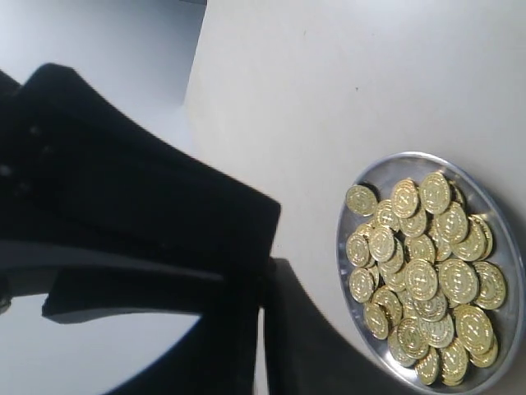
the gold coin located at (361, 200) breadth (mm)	34
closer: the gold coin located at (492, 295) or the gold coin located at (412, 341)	gold coin located at (492, 295)
